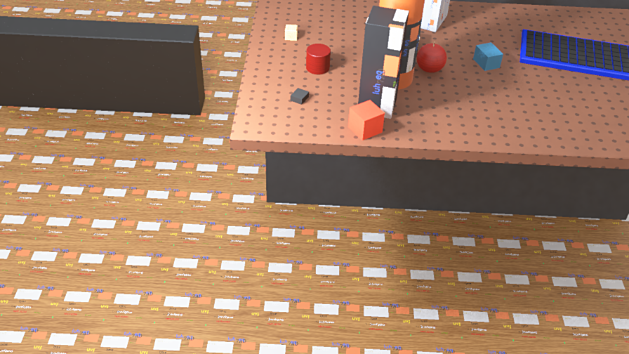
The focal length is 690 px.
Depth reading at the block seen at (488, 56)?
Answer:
Somewhere near 1.49 m.
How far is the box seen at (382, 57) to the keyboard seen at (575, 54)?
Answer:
I'd say 0.53 m.
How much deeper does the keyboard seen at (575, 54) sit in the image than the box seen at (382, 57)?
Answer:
My estimate is 0.26 m.
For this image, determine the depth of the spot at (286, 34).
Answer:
The camera is 1.57 m from the spot at (286, 34).
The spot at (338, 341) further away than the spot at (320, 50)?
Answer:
yes
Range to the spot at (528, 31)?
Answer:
About 1.61 m from the camera.
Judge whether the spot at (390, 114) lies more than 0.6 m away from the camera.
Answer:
yes
